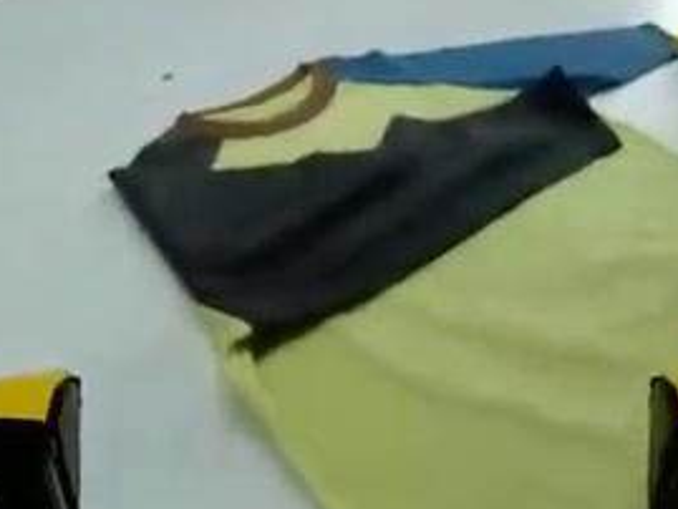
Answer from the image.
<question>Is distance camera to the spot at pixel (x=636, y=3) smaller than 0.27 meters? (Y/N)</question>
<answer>N</answer>
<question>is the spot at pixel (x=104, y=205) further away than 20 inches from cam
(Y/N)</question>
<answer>N</answer>
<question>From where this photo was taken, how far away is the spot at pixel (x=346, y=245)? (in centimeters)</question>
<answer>Around 28.4 centimeters</answer>
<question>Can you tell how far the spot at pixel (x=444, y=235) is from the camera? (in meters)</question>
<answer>Around 0.292 meters</answer>
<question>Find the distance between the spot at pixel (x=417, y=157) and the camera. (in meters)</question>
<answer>Around 0.335 meters</answer>
